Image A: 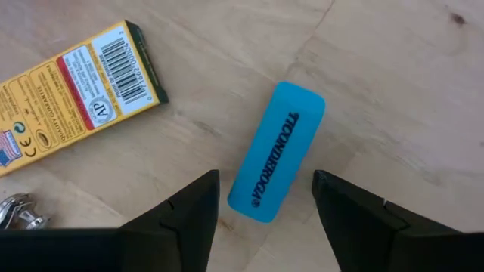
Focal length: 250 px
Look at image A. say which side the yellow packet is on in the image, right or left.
Left
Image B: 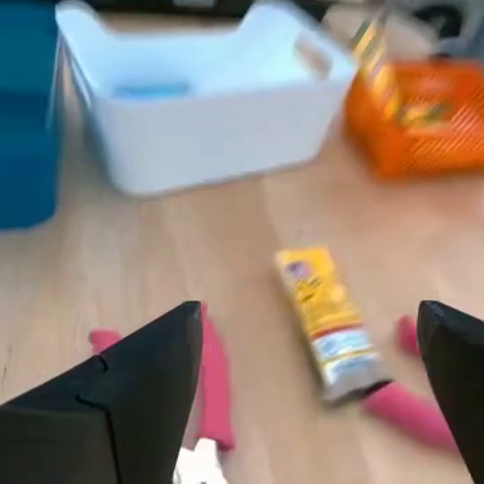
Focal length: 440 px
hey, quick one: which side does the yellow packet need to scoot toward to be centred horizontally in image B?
Left
